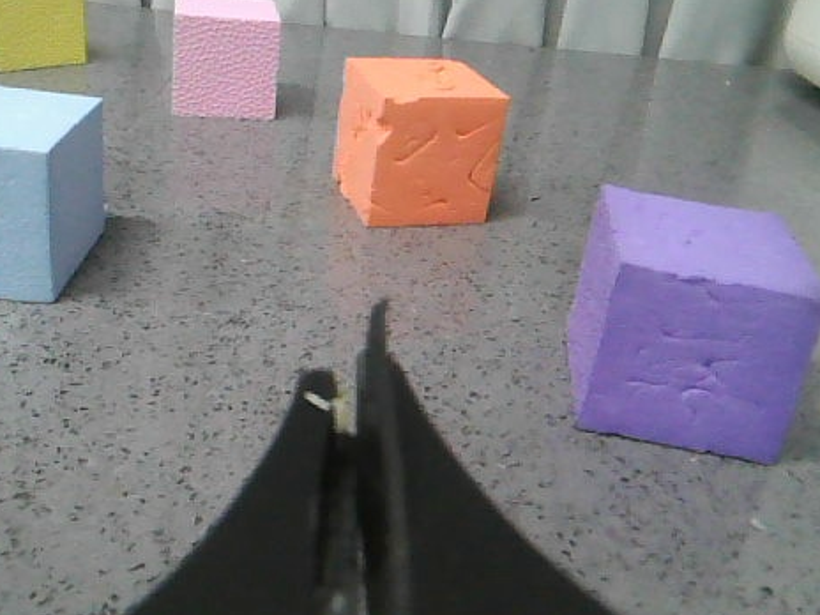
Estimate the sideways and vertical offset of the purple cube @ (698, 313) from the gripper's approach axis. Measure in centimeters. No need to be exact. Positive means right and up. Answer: [+10, -5]
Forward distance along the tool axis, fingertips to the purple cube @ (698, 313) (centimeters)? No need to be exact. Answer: 12
